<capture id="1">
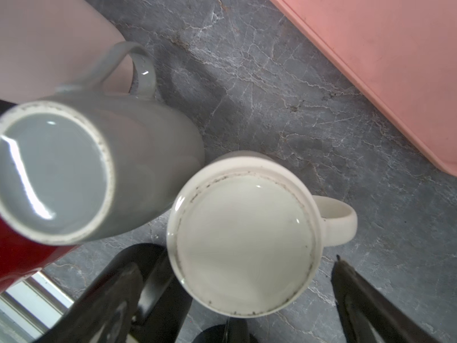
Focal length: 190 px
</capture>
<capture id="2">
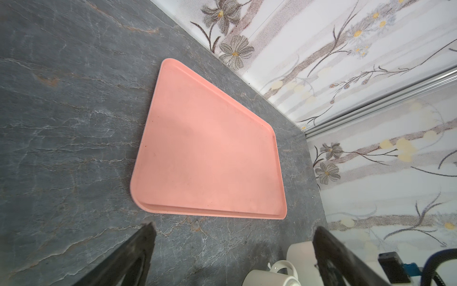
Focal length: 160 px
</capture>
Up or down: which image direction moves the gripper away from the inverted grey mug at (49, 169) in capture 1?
Down

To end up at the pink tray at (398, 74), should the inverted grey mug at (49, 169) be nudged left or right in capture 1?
Right

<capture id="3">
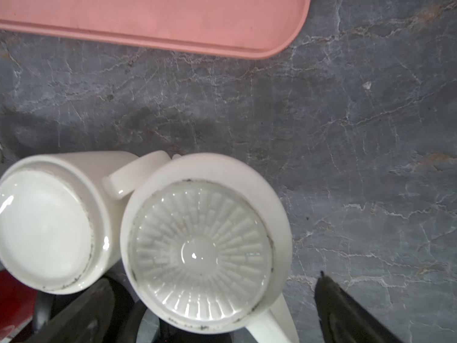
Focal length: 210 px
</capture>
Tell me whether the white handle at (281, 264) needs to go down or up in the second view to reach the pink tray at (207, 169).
Up

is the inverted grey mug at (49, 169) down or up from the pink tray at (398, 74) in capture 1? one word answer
Down

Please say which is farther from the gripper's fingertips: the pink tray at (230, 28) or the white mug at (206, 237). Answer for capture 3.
The pink tray

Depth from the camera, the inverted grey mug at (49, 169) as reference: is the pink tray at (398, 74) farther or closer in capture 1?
Farther

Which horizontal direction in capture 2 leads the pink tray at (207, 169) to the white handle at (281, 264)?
Right

